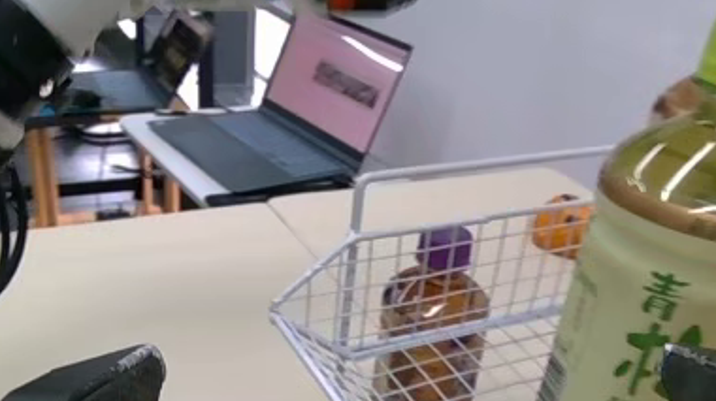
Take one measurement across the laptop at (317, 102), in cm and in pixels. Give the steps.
Real size ≈ 35.6 cm
Edge pixels: (215, 177), (401, 43)
Size in the image = √((401 - 215)² + (177 - 43)²) = 229 px
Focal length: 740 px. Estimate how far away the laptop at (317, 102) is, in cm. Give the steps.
Depth = focal length × real size / size in the image = 740 × 35.6 / 229 = 115.0 cm
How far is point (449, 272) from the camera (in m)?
0.398
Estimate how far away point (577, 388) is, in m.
0.212
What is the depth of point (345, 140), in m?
1.194
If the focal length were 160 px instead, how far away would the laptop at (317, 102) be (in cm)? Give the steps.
Depth = focal length × real size / size in the image = 160 × 35.6 / 229 = 24.9 cm
